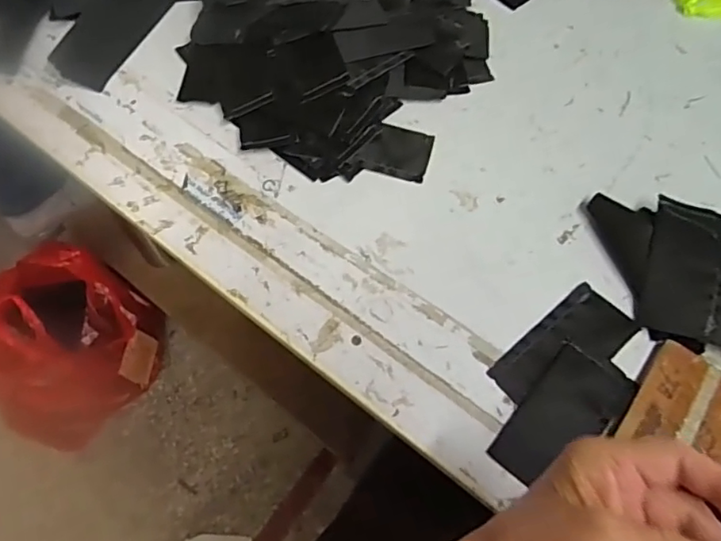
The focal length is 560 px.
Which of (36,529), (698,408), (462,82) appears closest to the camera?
(698,408)

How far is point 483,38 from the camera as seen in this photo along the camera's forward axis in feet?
1.943

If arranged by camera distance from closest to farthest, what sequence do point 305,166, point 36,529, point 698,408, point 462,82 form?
point 698,408 → point 305,166 → point 462,82 → point 36,529

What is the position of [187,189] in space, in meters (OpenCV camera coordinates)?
(-0.161, -0.076, 0.505)

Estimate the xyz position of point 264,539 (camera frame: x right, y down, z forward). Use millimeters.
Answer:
(-183, 501, 1062)

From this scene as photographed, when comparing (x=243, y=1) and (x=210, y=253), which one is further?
(x=243, y=1)

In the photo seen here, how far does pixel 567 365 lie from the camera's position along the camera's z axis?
45.5 cm

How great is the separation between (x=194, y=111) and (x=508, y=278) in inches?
13.15

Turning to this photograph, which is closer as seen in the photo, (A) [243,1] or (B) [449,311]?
(B) [449,311]

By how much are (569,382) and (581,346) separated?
0.032 m

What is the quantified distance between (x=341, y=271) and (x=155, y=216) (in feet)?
0.580

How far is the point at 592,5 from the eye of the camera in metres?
0.621

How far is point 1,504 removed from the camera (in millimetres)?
1079

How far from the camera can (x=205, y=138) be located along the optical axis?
1.738 feet

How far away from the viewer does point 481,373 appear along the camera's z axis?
1.483 ft

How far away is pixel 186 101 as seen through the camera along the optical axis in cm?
54.1

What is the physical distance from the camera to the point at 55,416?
971 millimetres

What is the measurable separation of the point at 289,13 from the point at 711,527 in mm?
514

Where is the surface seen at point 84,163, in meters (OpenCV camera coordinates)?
(-0.264, -0.103, 0.510)

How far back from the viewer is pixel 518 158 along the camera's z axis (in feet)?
1.767

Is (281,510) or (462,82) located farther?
(281,510)

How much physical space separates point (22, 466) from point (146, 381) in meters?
0.316

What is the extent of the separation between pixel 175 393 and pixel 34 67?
0.767m
